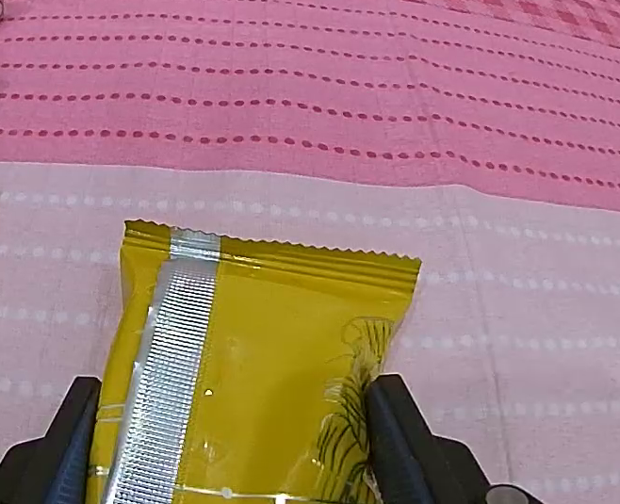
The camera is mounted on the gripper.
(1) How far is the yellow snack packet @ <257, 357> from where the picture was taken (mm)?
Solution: about 112 mm
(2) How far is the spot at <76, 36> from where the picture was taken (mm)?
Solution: about 211 mm
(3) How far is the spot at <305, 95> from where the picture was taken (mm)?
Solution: about 201 mm
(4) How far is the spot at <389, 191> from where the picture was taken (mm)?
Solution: about 177 mm
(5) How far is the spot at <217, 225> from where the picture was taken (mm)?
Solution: about 158 mm
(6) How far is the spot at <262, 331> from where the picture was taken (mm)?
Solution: about 116 mm
